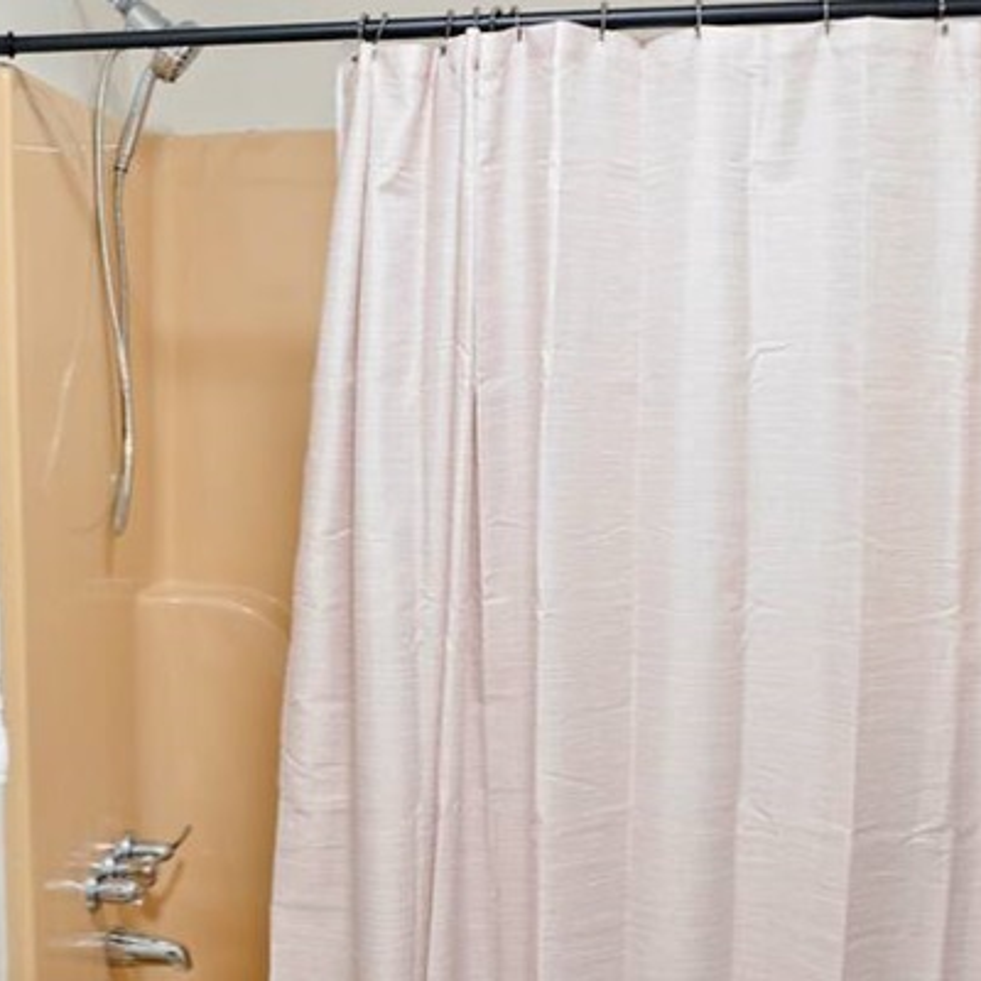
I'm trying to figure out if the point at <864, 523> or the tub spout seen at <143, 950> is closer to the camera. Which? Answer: The point at <864, 523> sits closer.
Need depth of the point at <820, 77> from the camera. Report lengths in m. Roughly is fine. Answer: 2.36 m, roughly.
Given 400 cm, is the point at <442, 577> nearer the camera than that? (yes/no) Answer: Yes
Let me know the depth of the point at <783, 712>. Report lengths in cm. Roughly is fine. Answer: Roughly 242 cm.
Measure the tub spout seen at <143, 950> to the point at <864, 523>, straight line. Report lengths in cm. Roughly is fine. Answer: They're about 122 cm apart.
